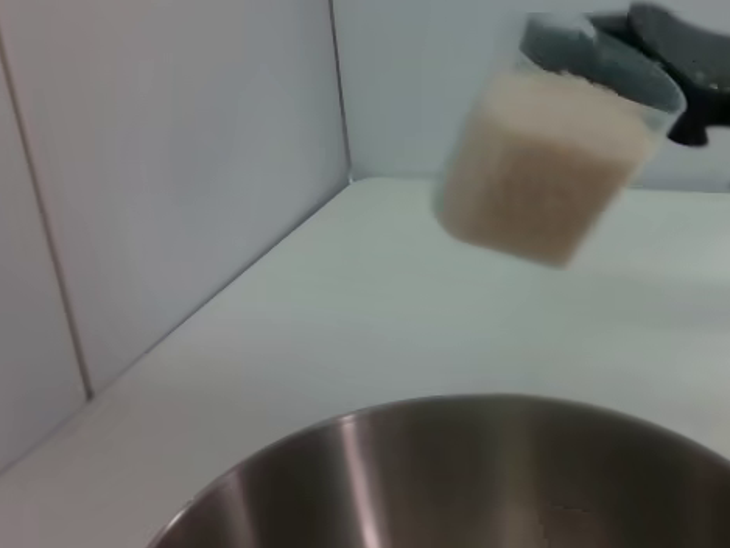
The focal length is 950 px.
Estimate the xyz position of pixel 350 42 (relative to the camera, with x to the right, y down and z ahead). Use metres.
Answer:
(-0.013, -0.210, 0.856)

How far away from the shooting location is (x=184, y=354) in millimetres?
624

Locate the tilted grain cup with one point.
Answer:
(540, 159)

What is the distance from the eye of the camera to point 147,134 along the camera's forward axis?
0.603 m

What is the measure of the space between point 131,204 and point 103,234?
3.1 centimetres

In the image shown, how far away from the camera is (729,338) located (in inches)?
22.39

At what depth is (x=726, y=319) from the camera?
590mm

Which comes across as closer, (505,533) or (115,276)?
(505,533)

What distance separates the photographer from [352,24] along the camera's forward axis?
2.781 feet

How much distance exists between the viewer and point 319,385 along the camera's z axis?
0.573 meters

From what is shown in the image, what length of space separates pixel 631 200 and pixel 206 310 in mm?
358

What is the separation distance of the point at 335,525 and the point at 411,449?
41 mm

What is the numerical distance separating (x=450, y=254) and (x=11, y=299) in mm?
329

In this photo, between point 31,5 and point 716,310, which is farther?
point 716,310

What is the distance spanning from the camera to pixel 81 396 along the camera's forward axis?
22.75 inches

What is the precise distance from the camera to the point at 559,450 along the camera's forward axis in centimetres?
36.9

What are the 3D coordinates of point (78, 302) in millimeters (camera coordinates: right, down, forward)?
(-168, 17, 564)

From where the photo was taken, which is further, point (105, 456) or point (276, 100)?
point (276, 100)

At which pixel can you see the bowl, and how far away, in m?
(519, 484), 0.376 m
